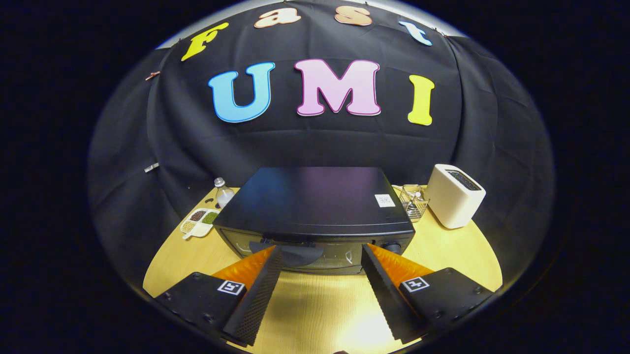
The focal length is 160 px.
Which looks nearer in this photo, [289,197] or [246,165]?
[289,197]

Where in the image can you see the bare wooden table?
(315,309)

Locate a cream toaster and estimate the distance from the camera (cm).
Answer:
[454, 195], 36.4 cm

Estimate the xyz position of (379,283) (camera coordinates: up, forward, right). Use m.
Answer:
(-0.080, 0.086, 0.042)

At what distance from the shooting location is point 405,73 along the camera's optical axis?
1.708ft

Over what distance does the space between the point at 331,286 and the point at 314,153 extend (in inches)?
24.94

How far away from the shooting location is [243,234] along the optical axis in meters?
0.215

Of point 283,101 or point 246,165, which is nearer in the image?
point 283,101

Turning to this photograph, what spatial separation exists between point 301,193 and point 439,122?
0.900 meters

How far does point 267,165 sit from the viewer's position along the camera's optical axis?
0.772 m

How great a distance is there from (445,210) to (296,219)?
469 mm

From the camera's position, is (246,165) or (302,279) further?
(246,165)

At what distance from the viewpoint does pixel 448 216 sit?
0.378 meters

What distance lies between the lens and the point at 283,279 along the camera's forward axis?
295 millimetres

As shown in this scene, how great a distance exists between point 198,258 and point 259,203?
33.8 centimetres

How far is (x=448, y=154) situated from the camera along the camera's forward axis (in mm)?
762

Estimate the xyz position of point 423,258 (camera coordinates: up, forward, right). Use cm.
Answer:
(-22.1, 30.8, 26.7)

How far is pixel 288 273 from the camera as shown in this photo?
0.311 metres

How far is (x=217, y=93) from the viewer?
1.782ft
